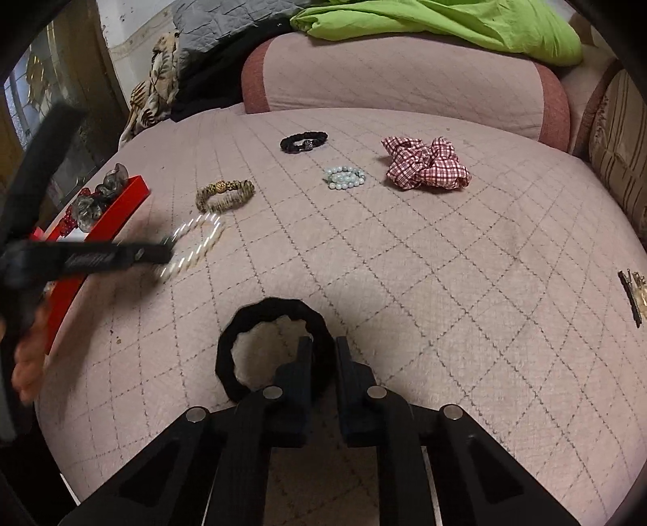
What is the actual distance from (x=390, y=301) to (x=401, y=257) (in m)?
0.036

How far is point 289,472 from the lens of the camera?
3.52 inches

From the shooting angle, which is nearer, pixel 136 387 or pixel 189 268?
pixel 136 387

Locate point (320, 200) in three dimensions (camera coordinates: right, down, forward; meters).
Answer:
(0.001, -0.069, 0.210)

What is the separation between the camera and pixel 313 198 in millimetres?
212

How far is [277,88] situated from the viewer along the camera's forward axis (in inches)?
17.24

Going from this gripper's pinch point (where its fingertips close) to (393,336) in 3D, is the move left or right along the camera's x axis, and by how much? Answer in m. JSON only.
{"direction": "right", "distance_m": 0.039}

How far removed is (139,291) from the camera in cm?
17.1

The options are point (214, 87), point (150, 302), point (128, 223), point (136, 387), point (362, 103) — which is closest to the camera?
point (136, 387)

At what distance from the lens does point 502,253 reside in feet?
0.488

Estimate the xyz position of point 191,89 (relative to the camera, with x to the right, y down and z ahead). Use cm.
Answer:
(-37.9, -56.2, 50.2)

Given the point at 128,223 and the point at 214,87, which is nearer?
the point at 128,223

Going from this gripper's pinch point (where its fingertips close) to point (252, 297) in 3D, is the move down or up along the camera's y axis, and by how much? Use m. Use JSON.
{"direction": "up", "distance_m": 0.025}

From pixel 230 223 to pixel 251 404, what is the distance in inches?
6.82

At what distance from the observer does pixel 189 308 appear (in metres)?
0.154

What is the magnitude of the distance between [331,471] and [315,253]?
0.135m

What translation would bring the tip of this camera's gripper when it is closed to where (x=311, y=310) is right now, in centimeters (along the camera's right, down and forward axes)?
(-0.6, -1.8, 1.5)

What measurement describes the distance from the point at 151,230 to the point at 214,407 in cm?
21.0

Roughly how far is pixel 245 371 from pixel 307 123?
1.225ft

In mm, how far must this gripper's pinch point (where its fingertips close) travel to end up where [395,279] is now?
62

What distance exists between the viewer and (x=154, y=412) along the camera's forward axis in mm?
108

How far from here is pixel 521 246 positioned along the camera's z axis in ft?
0.489

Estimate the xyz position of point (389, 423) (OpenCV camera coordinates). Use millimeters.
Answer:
(20, 42, 62)

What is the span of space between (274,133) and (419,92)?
30.2 cm

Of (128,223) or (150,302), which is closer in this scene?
(150,302)

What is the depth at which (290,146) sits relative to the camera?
273 millimetres

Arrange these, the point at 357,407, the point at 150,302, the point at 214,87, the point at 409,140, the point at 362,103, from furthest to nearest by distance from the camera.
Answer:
the point at 214,87 > the point at 362,103 > the point at 409,140 > the point at 150,302 > the point at 357,407
